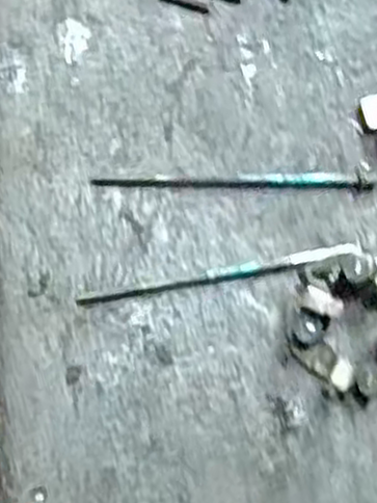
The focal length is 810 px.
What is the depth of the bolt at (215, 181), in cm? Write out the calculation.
Edge pixels: (90, 179), (375, 183)
Real size ≈ 14.7 cm
Apparent size = √((375 - 90)² + (183 - 179)²) = 285 px
Distance = focal length · real size / apparent size = 810 · 14.7 / 285 = 41.8 cm
